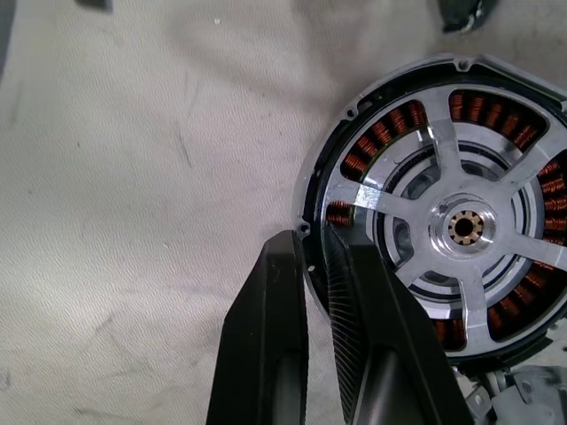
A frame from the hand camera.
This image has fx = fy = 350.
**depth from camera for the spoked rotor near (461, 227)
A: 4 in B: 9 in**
A

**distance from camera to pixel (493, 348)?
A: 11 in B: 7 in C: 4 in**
C

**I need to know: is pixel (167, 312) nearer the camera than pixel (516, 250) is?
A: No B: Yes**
A

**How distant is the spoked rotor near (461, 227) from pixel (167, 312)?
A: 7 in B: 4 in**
B

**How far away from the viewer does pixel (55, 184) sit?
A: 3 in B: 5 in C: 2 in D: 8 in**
B

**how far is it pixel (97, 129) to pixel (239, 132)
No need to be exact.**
2 in.

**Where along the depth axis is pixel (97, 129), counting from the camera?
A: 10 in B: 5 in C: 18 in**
B

